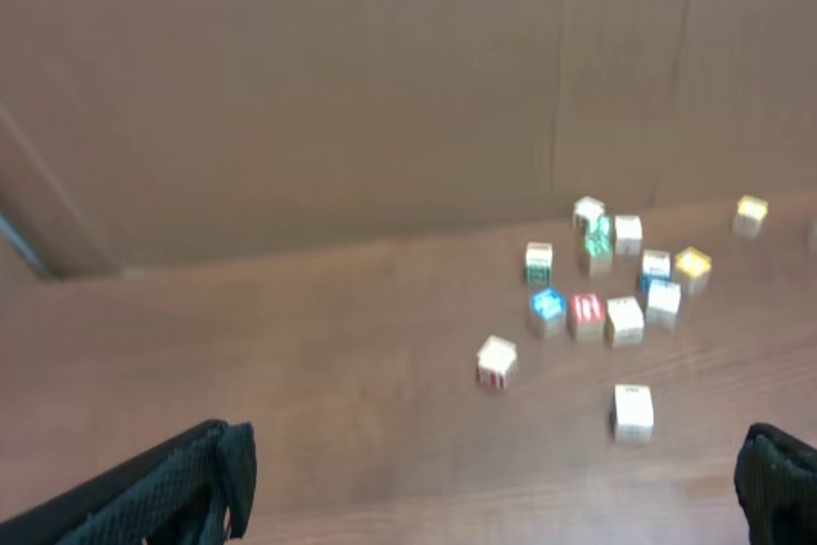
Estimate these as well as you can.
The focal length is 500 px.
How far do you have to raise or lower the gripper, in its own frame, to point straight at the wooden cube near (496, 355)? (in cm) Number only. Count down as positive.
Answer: 21.3
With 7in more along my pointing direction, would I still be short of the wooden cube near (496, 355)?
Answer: yes
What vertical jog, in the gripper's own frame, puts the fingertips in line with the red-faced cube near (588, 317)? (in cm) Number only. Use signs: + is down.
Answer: 19.7
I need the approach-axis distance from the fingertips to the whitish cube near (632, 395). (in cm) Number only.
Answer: 27.9
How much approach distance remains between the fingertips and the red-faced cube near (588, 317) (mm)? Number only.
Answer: 376
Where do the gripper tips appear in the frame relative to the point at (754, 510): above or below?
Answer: above
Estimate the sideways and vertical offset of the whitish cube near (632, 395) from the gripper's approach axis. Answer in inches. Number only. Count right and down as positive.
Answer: (5.5, 8.7)
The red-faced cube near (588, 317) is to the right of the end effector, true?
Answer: yes
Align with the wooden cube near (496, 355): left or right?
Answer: right
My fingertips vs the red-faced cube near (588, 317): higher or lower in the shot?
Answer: lower
